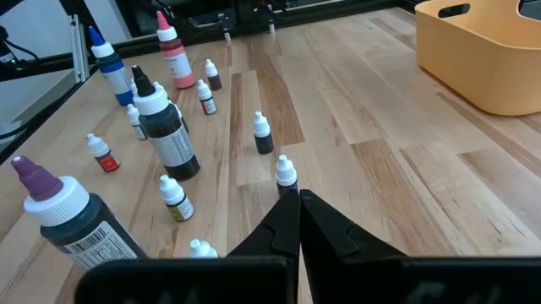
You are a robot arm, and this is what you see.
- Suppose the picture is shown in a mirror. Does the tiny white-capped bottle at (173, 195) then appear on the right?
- yes
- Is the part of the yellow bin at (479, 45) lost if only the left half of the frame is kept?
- yes
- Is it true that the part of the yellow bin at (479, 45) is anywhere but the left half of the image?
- yes
